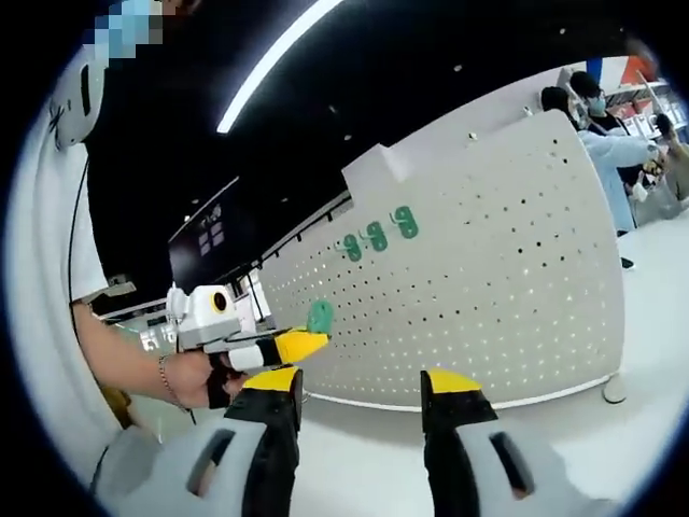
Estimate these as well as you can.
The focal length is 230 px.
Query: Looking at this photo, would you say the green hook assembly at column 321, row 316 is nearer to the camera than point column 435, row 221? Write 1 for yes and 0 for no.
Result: 1
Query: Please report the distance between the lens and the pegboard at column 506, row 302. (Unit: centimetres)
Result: 23.6
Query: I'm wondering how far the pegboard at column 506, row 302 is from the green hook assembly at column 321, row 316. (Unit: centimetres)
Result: 22.1
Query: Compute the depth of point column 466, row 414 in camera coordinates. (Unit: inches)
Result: 2.6
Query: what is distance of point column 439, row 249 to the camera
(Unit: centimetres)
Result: 28.1
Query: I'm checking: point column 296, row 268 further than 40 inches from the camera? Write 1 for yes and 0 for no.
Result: 0
